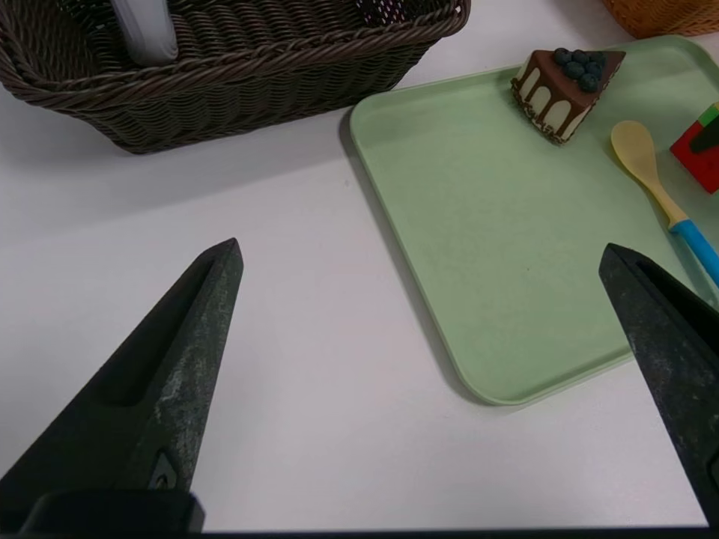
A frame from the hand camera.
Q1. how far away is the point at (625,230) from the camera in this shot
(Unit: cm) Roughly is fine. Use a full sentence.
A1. The point at (625,230) appears at a camera distance of 38 centimetres.

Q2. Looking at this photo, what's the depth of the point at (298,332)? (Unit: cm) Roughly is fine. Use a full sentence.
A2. The z-distance from the camera to the point at (298,332) is 32 centimetres.

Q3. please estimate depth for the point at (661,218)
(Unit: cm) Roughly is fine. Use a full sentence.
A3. Along the camera's viewing axis, the point at (661,218) is 38 centimetres out.

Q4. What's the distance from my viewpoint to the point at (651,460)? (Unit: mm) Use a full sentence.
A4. The range from the camera to the point at (651,460) is 305 millimetres.

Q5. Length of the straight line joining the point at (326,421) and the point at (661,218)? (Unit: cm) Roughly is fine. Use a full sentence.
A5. A string stretched from the point at (326,421) to the point at (661,218) would measure 31 centimetres.

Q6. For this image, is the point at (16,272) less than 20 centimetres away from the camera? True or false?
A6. False.

